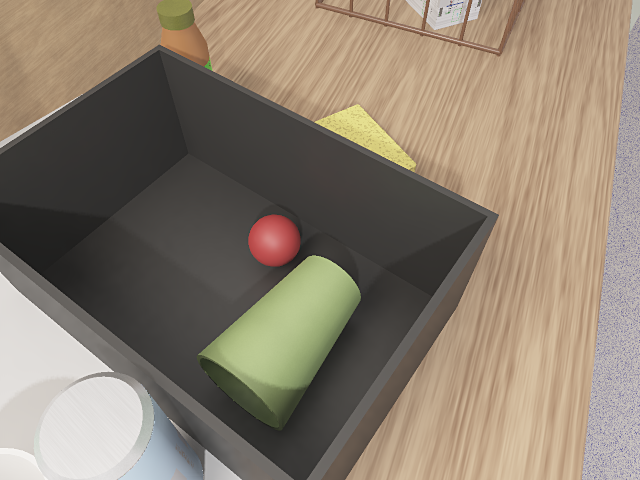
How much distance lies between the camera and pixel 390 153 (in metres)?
0.465

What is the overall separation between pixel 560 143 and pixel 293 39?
330mm

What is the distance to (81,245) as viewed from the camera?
45.0 cm

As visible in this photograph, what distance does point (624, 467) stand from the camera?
0.659m

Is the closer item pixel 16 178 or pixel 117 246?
pixel 16 178

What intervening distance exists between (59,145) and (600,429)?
0.801 metres

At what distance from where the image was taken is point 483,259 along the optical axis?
0.446m

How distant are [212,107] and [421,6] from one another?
36.1cm

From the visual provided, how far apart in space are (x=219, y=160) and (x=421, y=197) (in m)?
0.218

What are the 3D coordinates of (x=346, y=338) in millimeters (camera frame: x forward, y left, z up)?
(399, -20, -76)

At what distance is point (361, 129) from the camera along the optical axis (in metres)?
0.483

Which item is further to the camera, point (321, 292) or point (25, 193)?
point (25, 193)

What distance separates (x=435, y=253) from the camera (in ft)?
1.243

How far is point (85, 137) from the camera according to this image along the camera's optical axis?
1.318ft

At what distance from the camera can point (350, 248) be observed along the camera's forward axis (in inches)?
17.64

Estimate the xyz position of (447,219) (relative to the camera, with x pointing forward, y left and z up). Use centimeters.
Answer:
(34.5, -8.5, 1.4)

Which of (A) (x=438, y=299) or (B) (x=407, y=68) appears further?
(B) (x=407, y=68)
